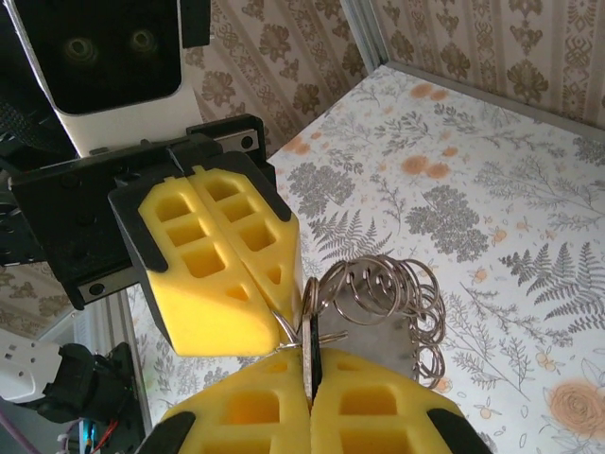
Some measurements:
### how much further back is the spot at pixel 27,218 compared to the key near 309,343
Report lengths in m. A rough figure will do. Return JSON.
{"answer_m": 0.04}

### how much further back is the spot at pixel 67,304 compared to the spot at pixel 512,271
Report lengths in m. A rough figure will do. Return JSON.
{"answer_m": 0.38}

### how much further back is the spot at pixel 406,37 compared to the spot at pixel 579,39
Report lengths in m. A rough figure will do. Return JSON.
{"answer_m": 0.28}

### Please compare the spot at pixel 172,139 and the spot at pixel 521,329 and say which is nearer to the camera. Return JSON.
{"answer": "spot at pixel 172,139"}

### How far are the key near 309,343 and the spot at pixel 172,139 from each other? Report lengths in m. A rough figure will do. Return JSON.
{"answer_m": 0.11}

